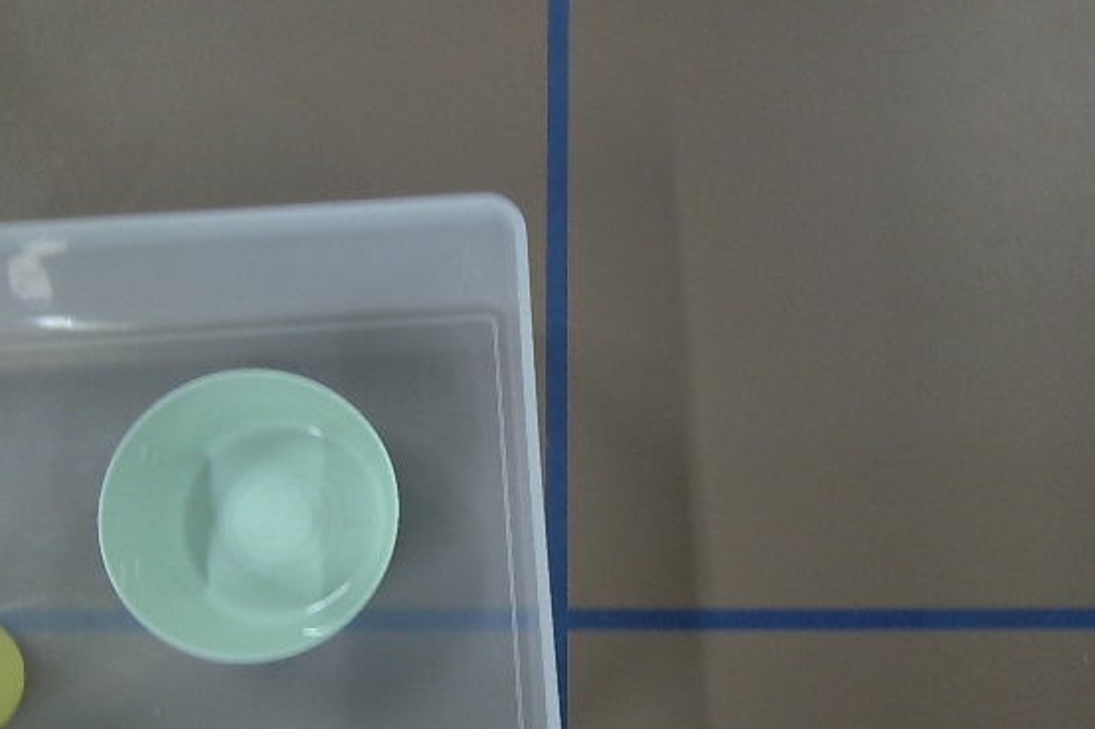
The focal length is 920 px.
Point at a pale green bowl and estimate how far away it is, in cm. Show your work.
Pixel: (250, 516)
Opposite edges: (249, 370), (249, 662)
Size in the image = 662 - 370 = 292 px
Physical size ~ 11.9 cm
Distance from the camera = focal length * physical size / size in the image = 920 * 11.9 / 292 = 37.5 cm
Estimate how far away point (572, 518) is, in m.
0.417
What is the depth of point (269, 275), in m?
0.390
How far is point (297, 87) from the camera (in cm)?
44.0
